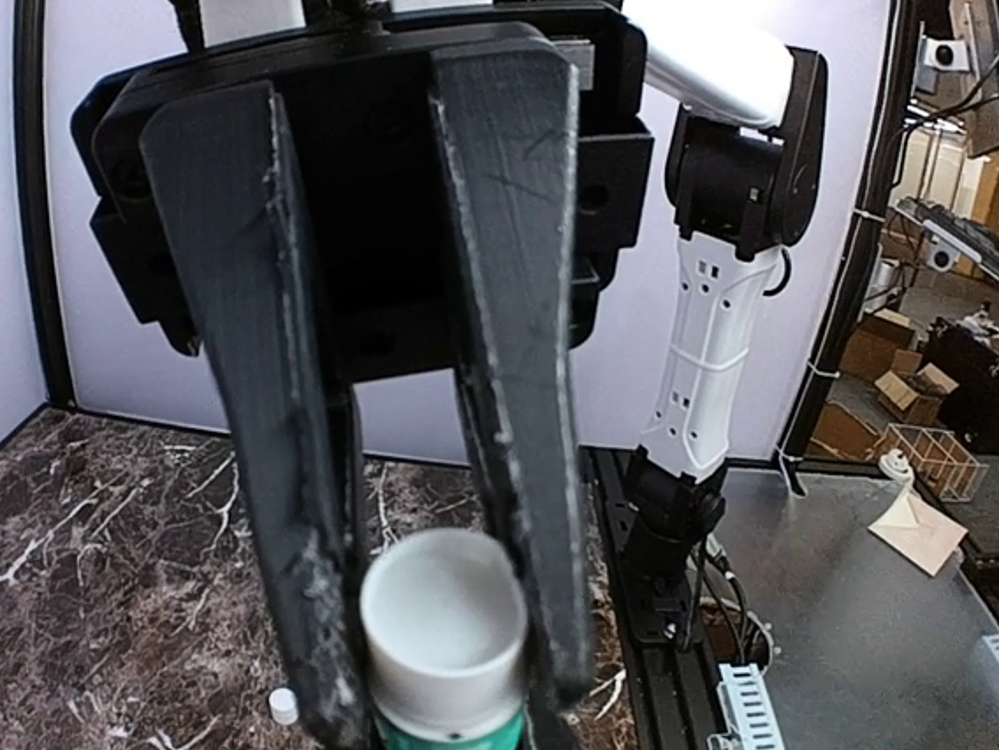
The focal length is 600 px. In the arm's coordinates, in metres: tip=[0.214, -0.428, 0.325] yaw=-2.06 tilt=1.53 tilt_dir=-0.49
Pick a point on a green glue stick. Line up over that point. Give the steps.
Green glue stick: at (442, 629)
Where the gripper would land: (452, 695)
Gap right in the picture: about -0.006 m
Gap up in the picture: about -0.021 m, ignoring height (the point only appears above the landing spot because of the viewpoint)
Picture right, in the arm's axes = (cos(yaw), sin(yaw)) = (cos(-2.06), sin(-2.06)) = (-0.470, -0.883)
Picture up, in the arm's axes = (-sin(yaw), cos(yaw)) = (0.883, -0.470)
Move = gap right * picture right + gap up * picture up = -0.006 * (-0.470, -0.883) + (-0.021) * (0.883, -0.470) = (-0.016, 0.015) m
Goal = tip + move = (0.214, -0.428) + (-0.016, 0.015) = (0.198, -0.413) m
Length of the move = sqrt((-0.016)^2 + 0.015^2) = 0.022 m
Already lined up (within 0.02 m)? 0.022 >= 0.02, so no
